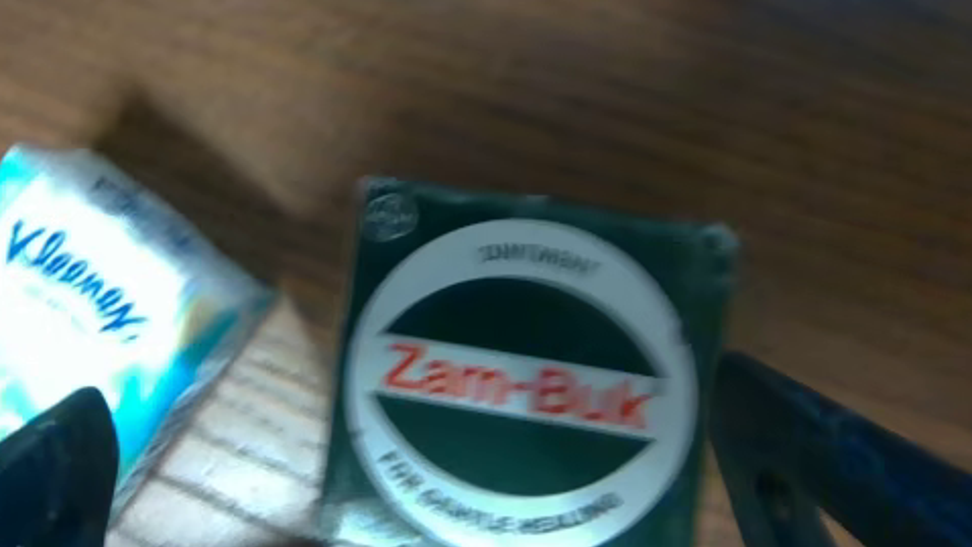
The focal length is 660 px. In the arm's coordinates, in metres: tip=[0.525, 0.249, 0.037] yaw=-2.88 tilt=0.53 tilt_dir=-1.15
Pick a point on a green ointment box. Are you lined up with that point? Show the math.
Green ointment box: at (539, 304)
Going straight down, the gripper lands at: (396, 409)
Offset right in the picture ≈ 0.022 m
Offset up in the picture ≈ 0.018 m
Picture right, in the arm's axes = (cos(yaw), sin(yaw)) = (cos(-2.88), sin(-2.88)) = (-0.966, -0.259)
Picture up, in the arm's axes = (-sin(yaw), cos(yaw)) = (0.259, -0.966)
Move = offset right * picture right + offset up * picture up = 0.022 * (-0.966, -0.259) + 0.018 * (0.259, -0.966) = (-0.017, -0.023) m
New position = tip + move = (0.525, 0.249) + (-0.017, -0.023) = (0.508, 0.226) m
Length of the move = sqrt((-0.017)^2 + (-0.023)^2) = 0.029 m
Lined up (within 0.02 m)? 0.029 >= 0.02, so no
